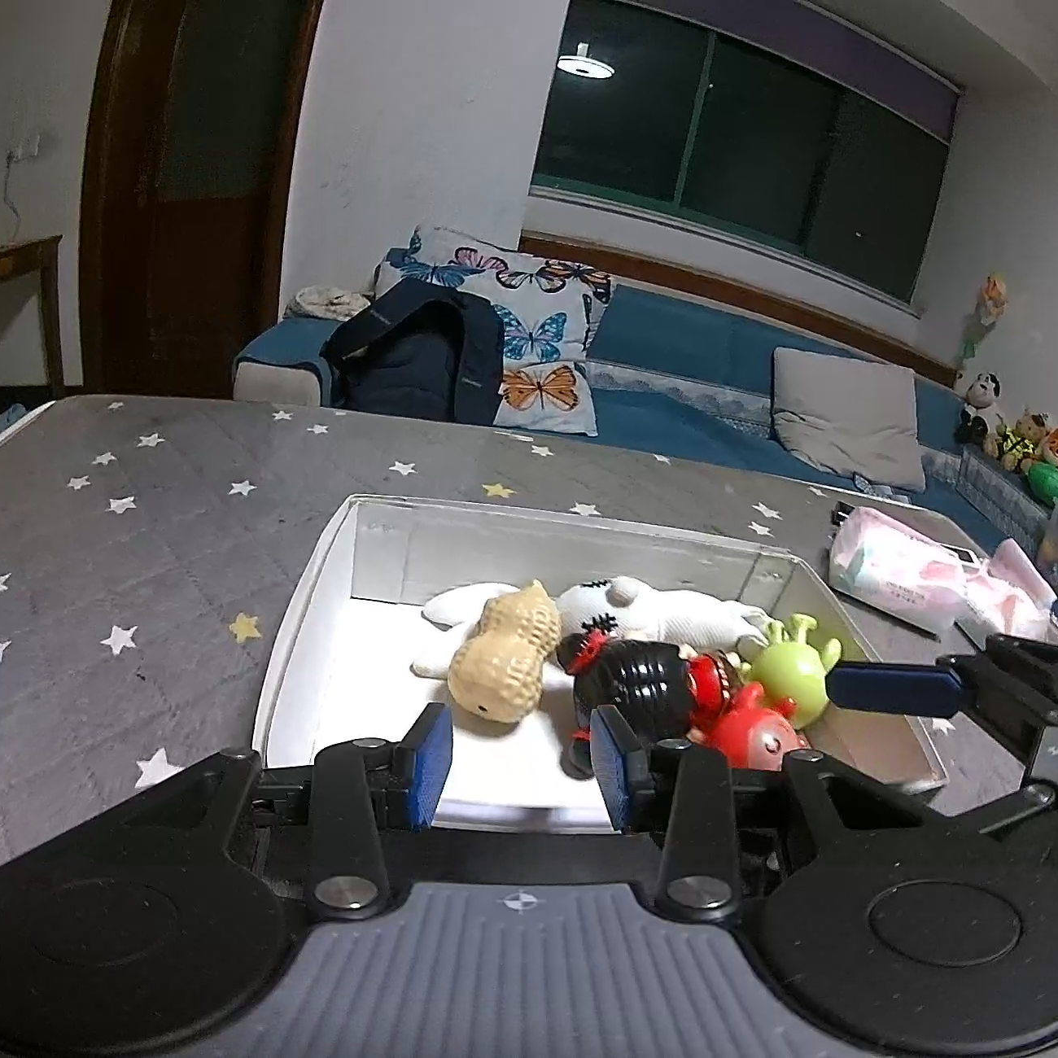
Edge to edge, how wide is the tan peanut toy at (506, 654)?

around 41mm

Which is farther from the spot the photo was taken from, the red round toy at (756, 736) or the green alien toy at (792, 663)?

the green alien toy

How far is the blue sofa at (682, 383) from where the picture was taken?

around 1859mm

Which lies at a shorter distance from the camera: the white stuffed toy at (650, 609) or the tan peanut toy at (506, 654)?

the tan peanut toy

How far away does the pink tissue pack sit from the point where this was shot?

around 441mm

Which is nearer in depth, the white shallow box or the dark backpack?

the white shallow box

